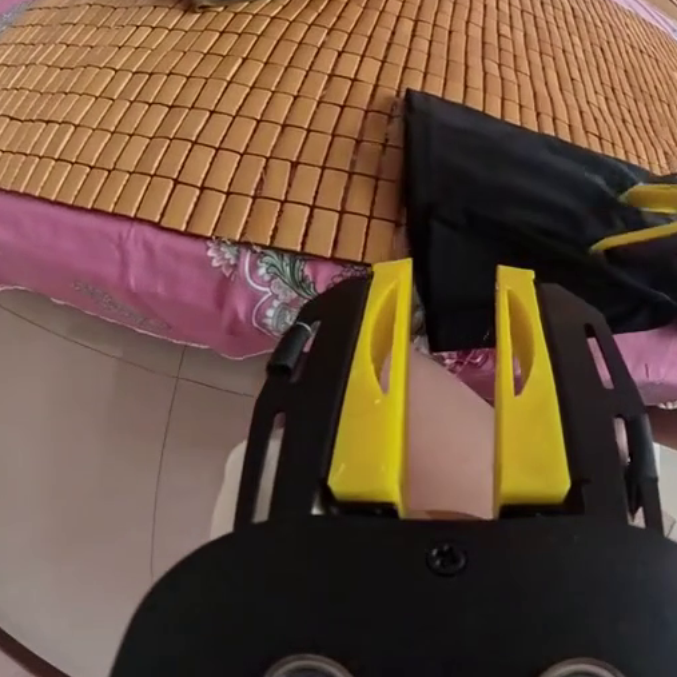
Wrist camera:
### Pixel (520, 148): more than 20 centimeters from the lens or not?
Yes

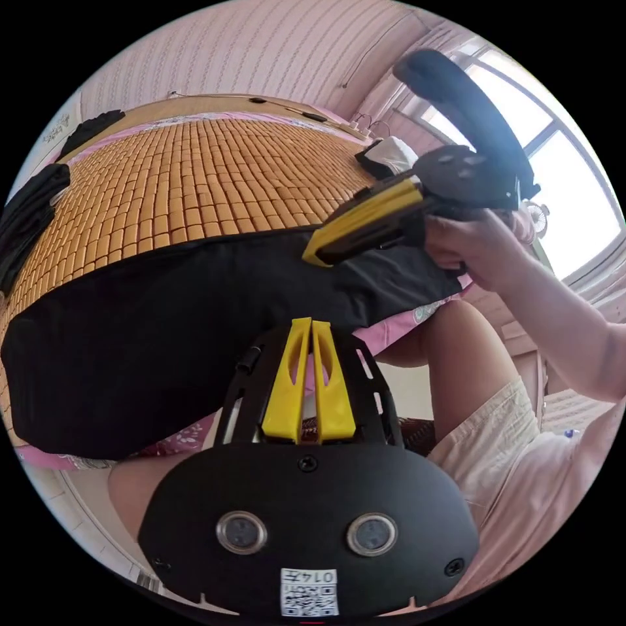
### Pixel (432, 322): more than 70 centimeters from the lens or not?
No

